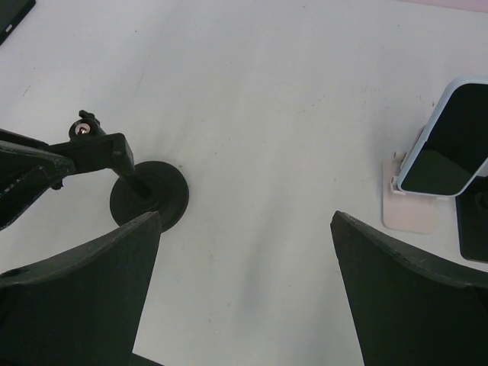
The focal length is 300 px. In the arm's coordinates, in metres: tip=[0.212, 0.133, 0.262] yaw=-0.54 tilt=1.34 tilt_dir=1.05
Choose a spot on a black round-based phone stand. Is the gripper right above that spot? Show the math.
Black round-based phone stand: pixel (168, 196)
Going straight down, the gripper lands at: (263, 285)
Offset right in the picture ≈ -0.128 m
Offset up in the picture ≈ 0.116 m
Picture right, in the arm's axes = (cos(yaw), sin(yaw)) = (cos(-0.54), sin(-0.54)) = (0.858, -0.514)
Picture up, in the arm's axes = (-sin(yaw), cos(yaw)) = (0.514, 0.858)
Move = offset right * picture right + offset up * picture up = -0.128 * (0.858, -0.514) + 0.116 * (0.514, 0.858) = (-0.050, 0.165) m
New position = tip + move = (0.212, 0.133) + (-0.050, 0.165) = (0.162, 0.298) m
Distance to move = sqrt((-0.050)^2 + 0.165^2) = 0.172 m
Lined up (within 0.02 m)? 0.172 >= 0.02, so no
